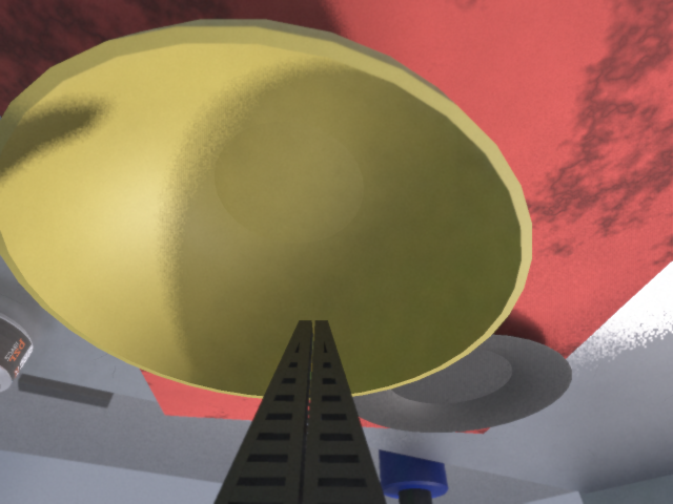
the bowl located at (259, 206) depth value (mm): 184
the spot at pixel (623, 489) observed depth (mm): 542
depth reading for the plate located at (474, 390) (mm): 323
depth of the spot at pixel (456, 444) (mm): 434
range to the spot at pixel (402, 146) (mm): 148
proximity winner the spot at pixel (34, 228) vs the spot at pixel (225, 206): spot at pixel (34, 228)
